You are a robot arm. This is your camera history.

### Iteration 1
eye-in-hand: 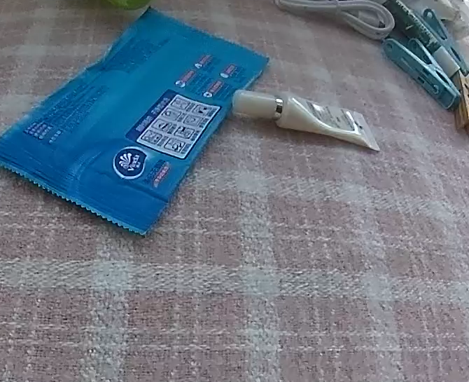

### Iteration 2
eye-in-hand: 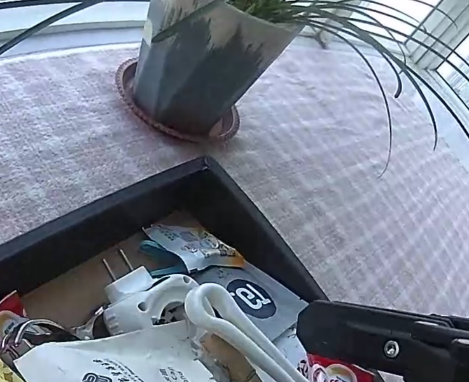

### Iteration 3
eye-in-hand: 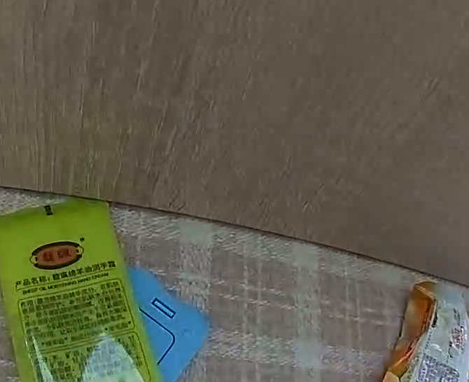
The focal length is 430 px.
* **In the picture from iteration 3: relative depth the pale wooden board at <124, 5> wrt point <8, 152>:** -0.028 metres
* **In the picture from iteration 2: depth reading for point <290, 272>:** 0.306 metres
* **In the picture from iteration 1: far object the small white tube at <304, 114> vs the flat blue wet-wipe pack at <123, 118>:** the small white tube
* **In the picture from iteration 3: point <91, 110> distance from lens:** 0.111 metres
